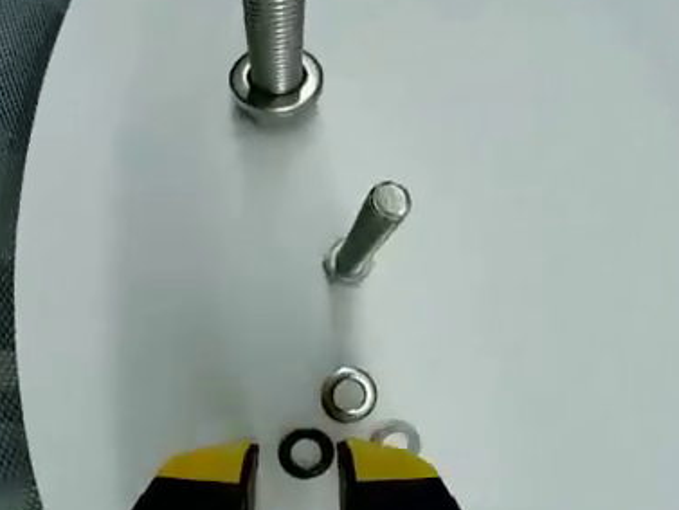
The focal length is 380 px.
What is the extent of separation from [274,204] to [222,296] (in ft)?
0.13

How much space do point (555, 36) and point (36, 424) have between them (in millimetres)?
387

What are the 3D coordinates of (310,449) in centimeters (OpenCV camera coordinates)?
(-0.9, 7.0, 12.5)

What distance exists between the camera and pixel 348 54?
0.17 metres

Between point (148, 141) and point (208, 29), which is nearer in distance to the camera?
point (148, 141)

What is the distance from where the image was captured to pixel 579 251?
16.8 centimetres

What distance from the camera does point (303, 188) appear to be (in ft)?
0.49

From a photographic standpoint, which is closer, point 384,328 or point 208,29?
point 384,328

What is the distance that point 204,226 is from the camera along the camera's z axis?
0.14 meters

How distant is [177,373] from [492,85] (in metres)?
0.21

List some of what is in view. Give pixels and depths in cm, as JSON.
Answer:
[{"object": "large threaded stud", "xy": [272, 38], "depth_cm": 10.9}, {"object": "pale washer", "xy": [395, 435], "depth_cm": 13.2}, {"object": "smaller bolt", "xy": [366, 231], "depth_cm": 9.8}, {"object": "white table", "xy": [543, 150], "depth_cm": 18.0}, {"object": "black washer", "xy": [301, 453], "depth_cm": 12.4}, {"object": "silver nut", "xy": [348, 393], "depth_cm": 13.3}]

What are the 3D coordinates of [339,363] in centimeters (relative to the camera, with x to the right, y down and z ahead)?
(0.1, 3.9, 13.5)

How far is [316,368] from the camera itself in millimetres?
133

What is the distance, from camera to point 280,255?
0.14 meters

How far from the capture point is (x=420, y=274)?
0.489ft

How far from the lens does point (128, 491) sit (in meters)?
0.11

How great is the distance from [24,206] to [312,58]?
0.475 feet
